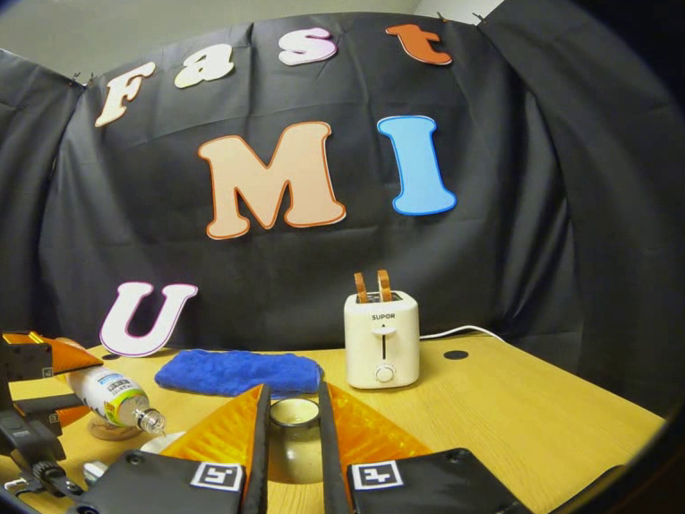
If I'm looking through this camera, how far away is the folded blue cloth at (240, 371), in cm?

Looks like 49.0 cm.

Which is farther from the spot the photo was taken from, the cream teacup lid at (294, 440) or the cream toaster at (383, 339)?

The farther one is the cream toaster.

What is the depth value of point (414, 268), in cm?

71.9 cm or so.

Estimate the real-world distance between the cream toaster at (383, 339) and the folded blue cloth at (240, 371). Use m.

Looks like 0.287 m.

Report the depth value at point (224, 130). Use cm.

Depth: 74.1 cm.

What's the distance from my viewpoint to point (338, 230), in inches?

I'd say 29.1 in.

